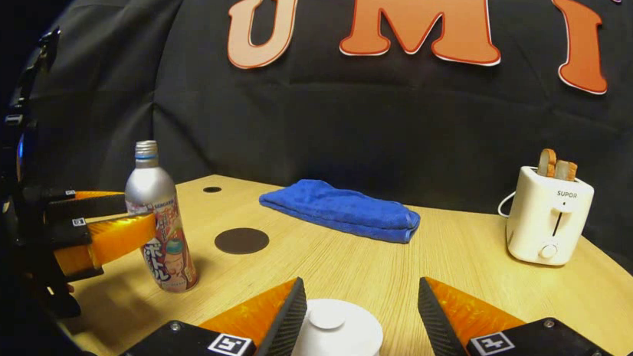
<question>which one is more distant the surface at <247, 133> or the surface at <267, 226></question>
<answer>The surface at <247, 133></answer>
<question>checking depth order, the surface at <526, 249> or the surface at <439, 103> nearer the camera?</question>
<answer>The surface at <526, 249></answer>
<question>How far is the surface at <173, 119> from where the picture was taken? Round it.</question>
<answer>Roughly 31 inches</answer>
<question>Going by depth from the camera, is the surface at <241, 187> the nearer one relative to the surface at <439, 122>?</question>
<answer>No</answer>
